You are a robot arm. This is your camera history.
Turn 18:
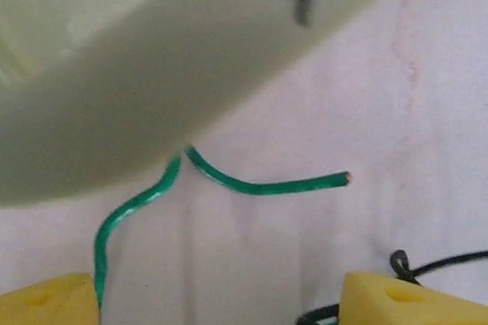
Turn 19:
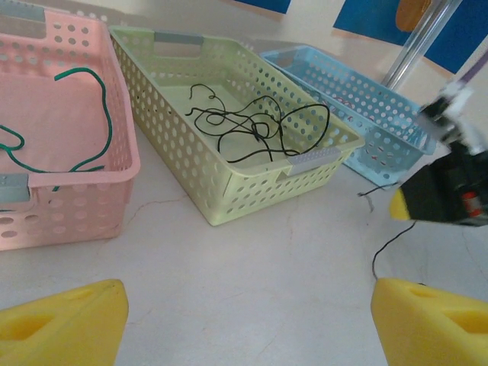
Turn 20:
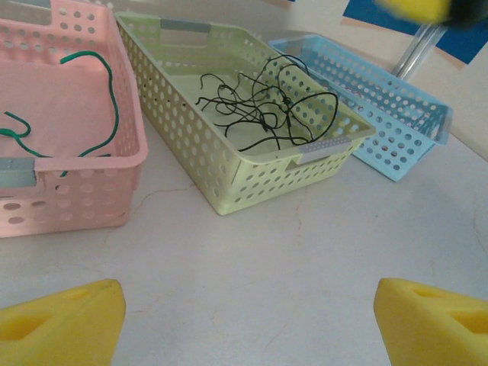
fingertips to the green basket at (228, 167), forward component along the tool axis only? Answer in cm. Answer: about 16 centimeters
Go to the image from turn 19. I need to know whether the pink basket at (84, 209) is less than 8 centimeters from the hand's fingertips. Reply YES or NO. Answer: NO
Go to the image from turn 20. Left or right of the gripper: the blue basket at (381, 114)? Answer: right
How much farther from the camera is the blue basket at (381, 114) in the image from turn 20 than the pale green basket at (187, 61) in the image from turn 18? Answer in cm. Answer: 29 centimeters
